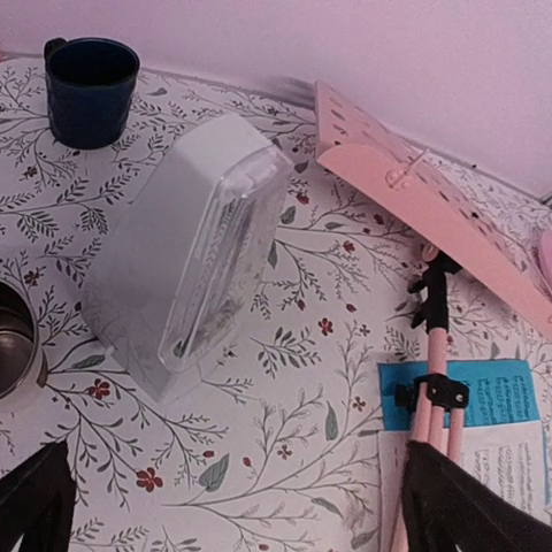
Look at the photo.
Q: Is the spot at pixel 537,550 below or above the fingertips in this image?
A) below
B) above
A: A
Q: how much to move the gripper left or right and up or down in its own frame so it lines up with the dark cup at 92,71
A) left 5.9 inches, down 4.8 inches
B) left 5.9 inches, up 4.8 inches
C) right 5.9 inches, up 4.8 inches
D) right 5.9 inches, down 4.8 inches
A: B
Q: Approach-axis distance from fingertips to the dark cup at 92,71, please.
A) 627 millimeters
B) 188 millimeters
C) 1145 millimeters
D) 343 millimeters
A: D
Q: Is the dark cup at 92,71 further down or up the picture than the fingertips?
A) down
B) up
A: B
